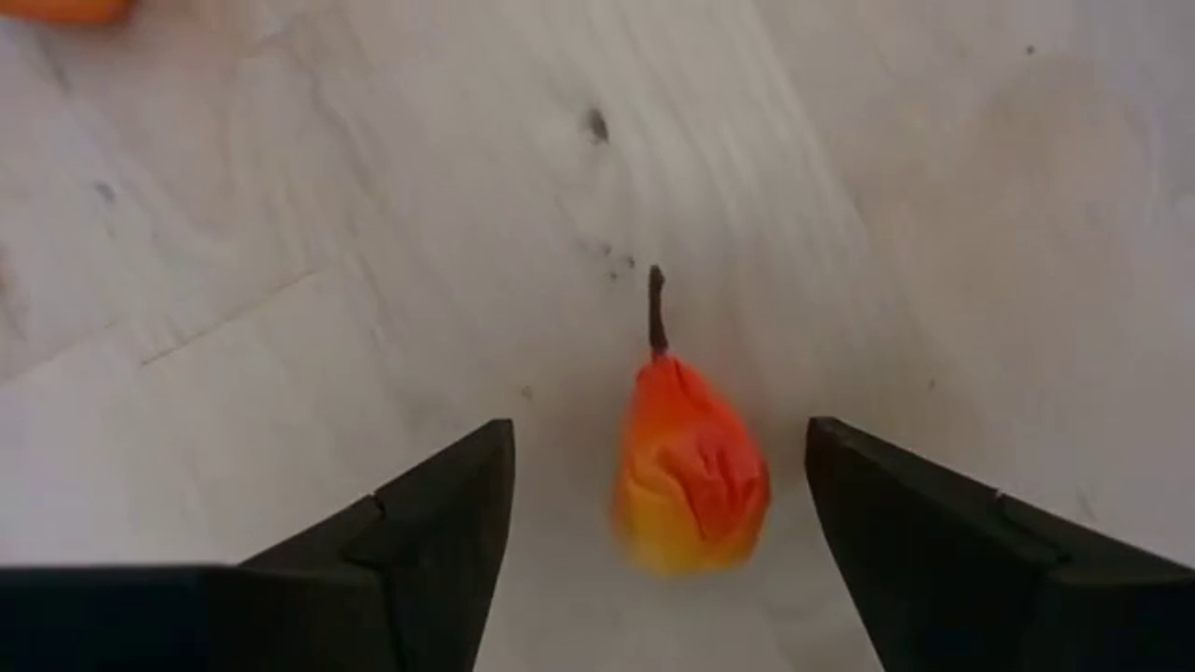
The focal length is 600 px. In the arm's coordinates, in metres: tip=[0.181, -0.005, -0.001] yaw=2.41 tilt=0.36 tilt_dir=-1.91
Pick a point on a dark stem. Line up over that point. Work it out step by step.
Dark stem: pixel (658, 318)
Where the gripper would land: (657, 440)
Error right in the image ≈ 0.000 m
Error up in the image ≈ 0.022 m
Image right, in the arm's axes = (cos(yaw), sin(yaw)) = (cos(2.41), sin(2.41)) = (-0.744, 0.668)
Image up, in the arm's axes = (-sin(yaw), cos(yaw)) = (-0.668, -0.744)
Move = error right × image right + error up × image up = 0.000 × (-0.744, 0.668) + 0.022 × (-0.668, -0.744) = (-0.015, -0.016) m
New position = tip + move = (0.181, -0.005) + (-0.015, -0.016) = (0.166, -0.021) m
Distance to move = √((-0.015)² + (-0.016)²) = 0.022 m
Lined up already (within 0.02 m)? 0.022 ≥ 0.02, so no
